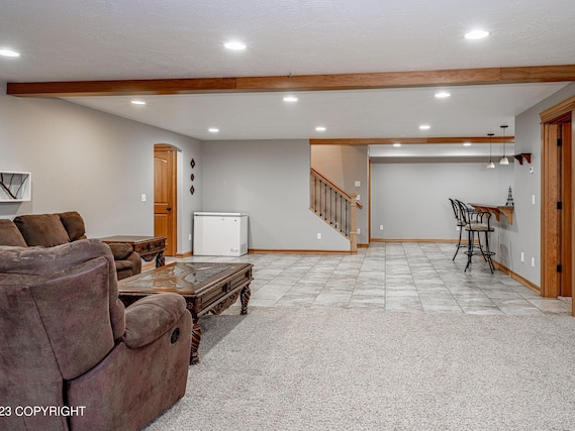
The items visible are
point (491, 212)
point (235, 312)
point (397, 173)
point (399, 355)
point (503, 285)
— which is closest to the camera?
point (399, 355)

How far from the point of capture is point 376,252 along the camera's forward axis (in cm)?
969

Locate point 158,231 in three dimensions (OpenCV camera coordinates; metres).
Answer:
(-2.51, 0.31, 9.04)

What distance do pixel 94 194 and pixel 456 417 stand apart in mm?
5350

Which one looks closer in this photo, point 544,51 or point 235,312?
point 544,51

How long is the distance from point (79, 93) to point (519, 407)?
4731 millimetres

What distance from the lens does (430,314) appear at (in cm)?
450

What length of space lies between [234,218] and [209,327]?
518 cm

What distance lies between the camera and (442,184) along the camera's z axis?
11925 mm

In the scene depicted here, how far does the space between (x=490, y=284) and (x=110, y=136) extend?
561 cm

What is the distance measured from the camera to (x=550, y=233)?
5305 mm

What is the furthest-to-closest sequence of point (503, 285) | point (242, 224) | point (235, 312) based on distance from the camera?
point (242, 224), point (503, 285), point (235, 312)

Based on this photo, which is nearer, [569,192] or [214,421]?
[214,421]

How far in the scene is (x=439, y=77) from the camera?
421 centimetres

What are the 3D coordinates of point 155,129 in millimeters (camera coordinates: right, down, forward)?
(-2234, -1451, 7851)

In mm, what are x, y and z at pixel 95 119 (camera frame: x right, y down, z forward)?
(-2583, -1293, 6277)

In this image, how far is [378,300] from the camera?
5.16 meters

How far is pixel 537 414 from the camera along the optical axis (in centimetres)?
240

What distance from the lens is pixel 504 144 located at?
34.9 feet

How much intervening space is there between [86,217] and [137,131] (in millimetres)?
1866

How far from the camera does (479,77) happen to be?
13.6ft

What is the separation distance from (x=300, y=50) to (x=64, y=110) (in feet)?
11.2

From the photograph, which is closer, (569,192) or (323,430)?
(323,430)
